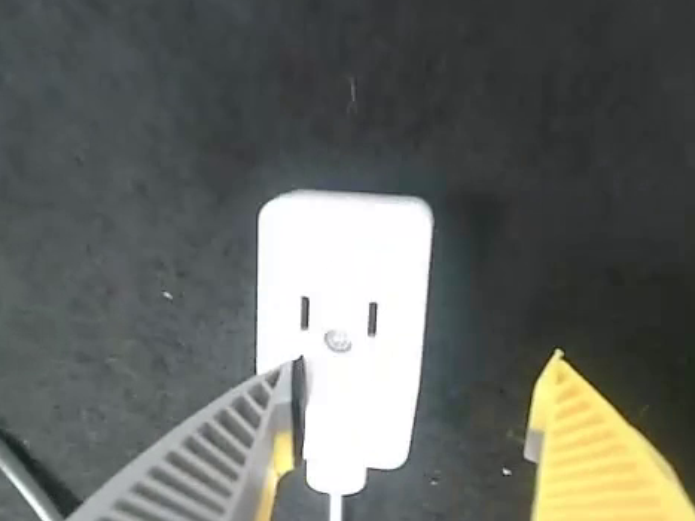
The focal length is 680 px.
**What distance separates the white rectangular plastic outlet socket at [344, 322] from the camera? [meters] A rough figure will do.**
Estimated at 0.12 metres.

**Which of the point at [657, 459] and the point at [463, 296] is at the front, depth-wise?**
The closer one is the point at [657, 459].

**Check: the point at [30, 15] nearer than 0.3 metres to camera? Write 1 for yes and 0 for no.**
1

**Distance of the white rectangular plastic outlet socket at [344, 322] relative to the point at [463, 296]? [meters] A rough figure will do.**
About 0.03 metres.

